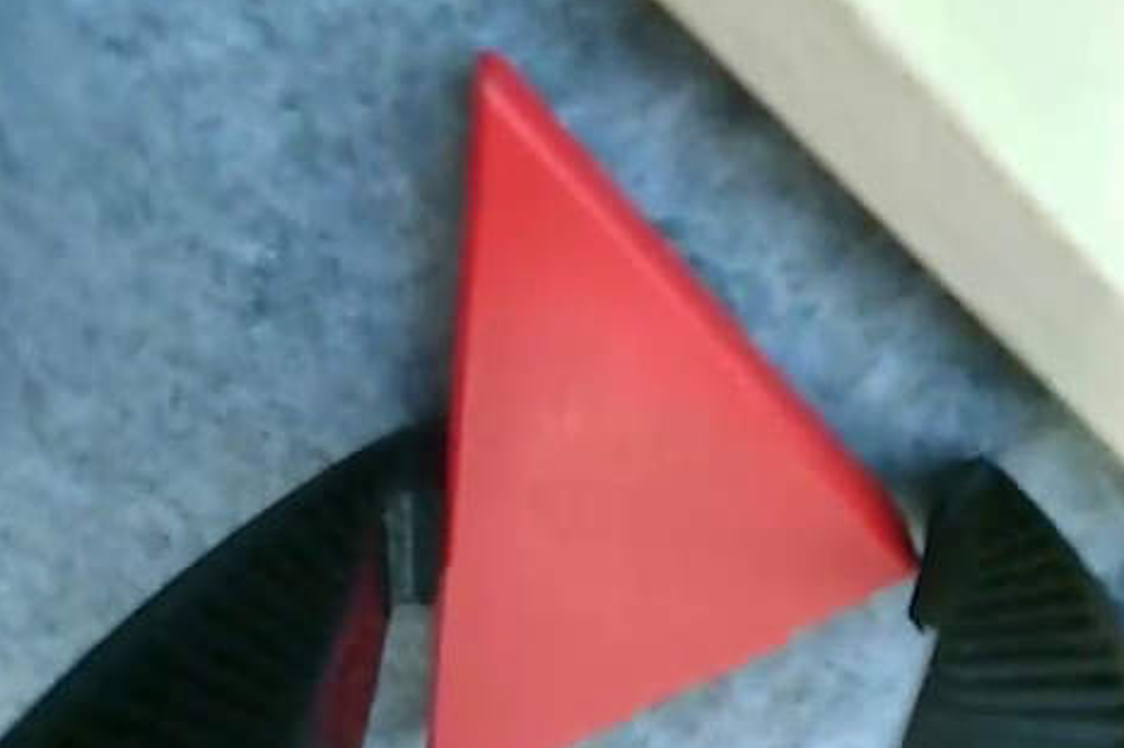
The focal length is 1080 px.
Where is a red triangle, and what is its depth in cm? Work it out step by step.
Location: (657, 512)
Opposite edges: (453, 430), (848, 458)
Apparent size = √((848 - 453)² + (458 - 430)²) = 396 px
Physical size ≈ 3.8 cm
Depth = focal length × physical size / apparent size = 1080 × 3.8 / 396 = 10.4 cm
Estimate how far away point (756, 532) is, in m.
0.105
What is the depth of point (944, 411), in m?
0.107
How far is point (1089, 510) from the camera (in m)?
0.113
